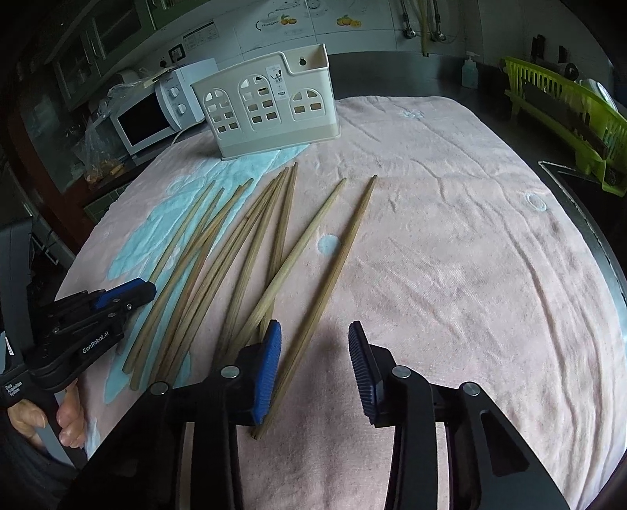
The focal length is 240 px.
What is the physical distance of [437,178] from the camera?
0.696 feet

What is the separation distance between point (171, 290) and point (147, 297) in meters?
0.03

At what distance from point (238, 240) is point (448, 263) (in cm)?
17.2

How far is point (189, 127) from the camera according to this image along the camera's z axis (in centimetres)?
69.2

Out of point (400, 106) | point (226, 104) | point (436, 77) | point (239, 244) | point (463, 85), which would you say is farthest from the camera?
point (436, 77)

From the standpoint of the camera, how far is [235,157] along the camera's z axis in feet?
1.12

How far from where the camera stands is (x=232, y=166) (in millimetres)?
320

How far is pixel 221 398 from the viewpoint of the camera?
62mm

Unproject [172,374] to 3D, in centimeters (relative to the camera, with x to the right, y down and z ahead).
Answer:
(-10.3, 7.8, 14.3)

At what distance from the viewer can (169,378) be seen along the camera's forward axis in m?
0.14

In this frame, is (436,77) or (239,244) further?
(436,77)

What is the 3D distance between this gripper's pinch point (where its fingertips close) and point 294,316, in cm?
3.0

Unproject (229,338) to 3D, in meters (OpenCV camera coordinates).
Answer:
(-0.057, 0.049, 0.154)

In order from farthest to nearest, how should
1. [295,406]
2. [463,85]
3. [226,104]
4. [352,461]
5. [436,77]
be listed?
[436,77], [463,85], [226,104], [295,406], [352,461]

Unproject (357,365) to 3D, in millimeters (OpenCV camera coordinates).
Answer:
(19, 42, 96)

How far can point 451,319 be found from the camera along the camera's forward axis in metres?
0.13

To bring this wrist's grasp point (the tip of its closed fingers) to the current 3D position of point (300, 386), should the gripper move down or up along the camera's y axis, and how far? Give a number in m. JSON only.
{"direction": "down", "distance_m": 0.032}

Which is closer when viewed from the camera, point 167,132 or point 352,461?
point 352,461

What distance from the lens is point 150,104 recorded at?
60.2cm

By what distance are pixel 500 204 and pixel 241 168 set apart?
321 mm

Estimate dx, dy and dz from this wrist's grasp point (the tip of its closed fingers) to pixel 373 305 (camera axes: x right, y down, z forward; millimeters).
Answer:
(37, -12, 19)

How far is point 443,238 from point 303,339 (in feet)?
0.42

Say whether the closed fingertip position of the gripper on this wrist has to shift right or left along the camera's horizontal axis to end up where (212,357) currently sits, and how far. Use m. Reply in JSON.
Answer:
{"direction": "left", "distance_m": 0.069}

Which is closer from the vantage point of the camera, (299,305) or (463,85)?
(299,305)

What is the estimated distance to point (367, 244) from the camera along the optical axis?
0.18 m

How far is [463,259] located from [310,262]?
0.12 meters

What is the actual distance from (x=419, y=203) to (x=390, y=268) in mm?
78
